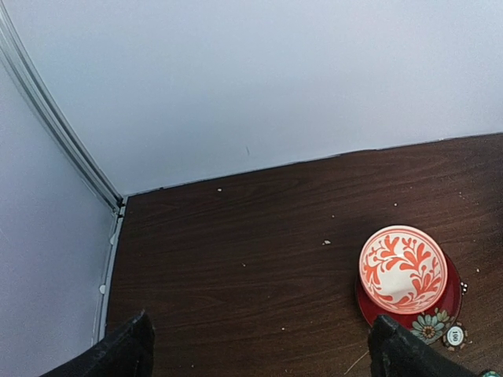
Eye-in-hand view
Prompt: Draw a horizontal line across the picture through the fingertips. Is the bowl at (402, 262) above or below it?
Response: above

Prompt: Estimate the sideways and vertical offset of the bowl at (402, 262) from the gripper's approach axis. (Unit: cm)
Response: 19.1 cm to the right, then 12.4 cm down

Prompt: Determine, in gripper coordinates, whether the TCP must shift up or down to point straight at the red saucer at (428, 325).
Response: down

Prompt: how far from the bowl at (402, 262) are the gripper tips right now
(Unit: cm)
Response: 29.4 cm

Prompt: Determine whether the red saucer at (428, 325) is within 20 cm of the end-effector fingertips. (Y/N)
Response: N

